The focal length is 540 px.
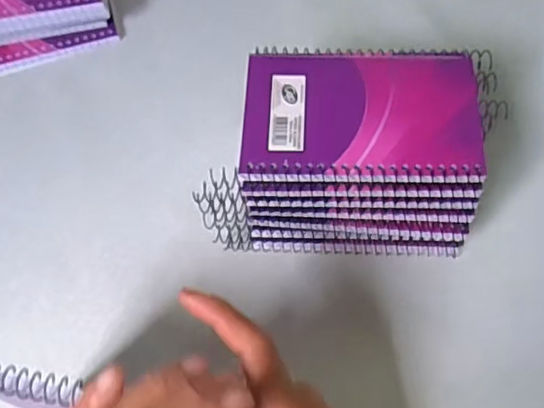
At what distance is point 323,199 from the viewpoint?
0.30m

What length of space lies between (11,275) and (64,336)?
0.06 metres

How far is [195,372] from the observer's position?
0.737ft

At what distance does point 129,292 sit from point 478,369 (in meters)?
0.22

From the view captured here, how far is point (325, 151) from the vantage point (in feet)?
0.95

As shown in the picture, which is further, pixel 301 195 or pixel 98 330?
pixel 98 330

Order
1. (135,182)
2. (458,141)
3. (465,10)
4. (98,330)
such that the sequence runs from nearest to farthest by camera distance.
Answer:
1. (458,141)
2. (98,330)
3. (135,182)
4. (465,10)

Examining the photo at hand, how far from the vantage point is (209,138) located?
1.259 ft

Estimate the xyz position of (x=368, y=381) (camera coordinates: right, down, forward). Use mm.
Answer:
(56, 104, 306)

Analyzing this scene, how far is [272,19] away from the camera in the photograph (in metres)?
0.44

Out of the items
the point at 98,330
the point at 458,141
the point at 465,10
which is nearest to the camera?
the point at 458,141

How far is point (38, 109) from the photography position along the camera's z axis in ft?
1.34

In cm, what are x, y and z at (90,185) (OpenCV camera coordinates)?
(-12.2, -1.2, 37.8)

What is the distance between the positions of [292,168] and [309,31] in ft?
0.61

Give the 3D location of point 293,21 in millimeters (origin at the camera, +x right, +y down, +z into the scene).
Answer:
(18, -145, 436)

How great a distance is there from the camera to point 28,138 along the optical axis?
399 mm

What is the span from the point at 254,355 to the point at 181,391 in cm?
3.5

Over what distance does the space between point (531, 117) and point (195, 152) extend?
239 millimetres

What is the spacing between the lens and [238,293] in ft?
1.09

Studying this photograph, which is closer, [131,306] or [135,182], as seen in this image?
[131,306]

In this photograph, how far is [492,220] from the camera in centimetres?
34.2

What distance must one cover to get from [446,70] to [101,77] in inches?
9.99

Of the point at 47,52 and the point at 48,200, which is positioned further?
the point at 47,52
